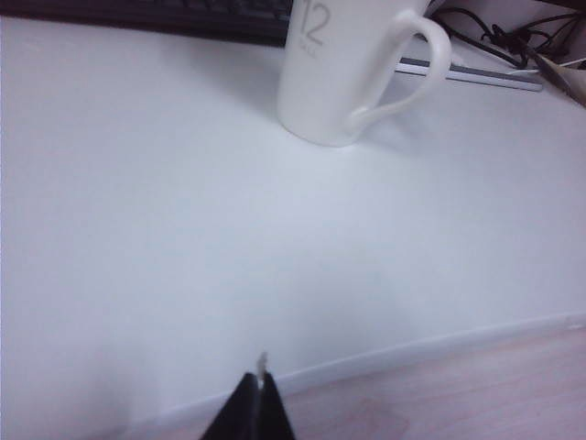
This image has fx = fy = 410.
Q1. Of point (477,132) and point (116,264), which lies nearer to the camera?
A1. point (116,264)

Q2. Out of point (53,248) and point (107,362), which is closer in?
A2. point (107,362)

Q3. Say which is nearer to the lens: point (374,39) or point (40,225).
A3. point (40,225)

